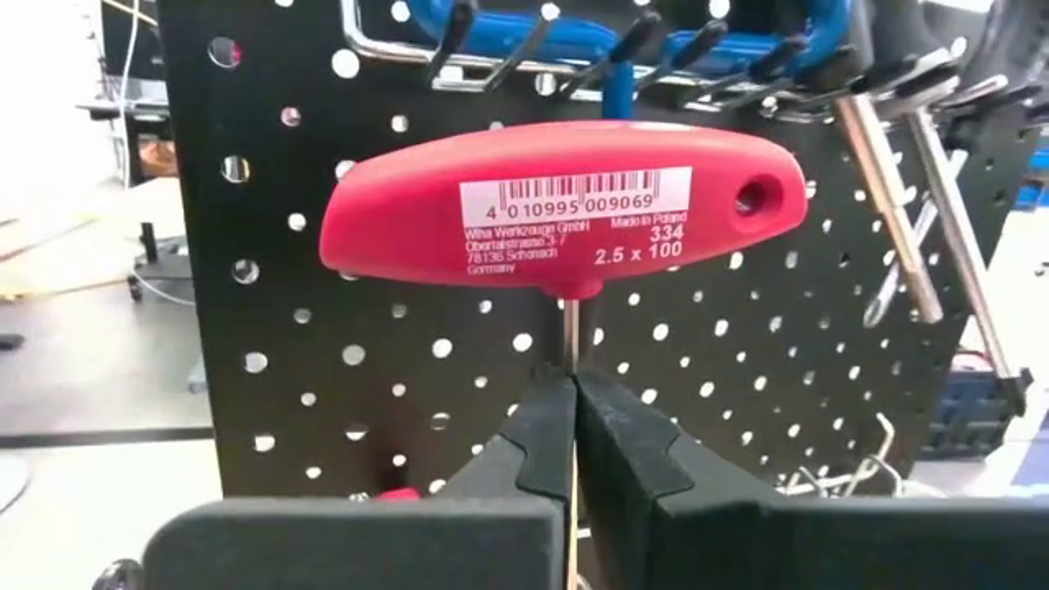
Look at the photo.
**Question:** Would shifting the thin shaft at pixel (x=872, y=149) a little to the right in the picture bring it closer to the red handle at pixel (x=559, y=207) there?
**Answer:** No.

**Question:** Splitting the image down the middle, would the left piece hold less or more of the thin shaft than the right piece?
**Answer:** Less.

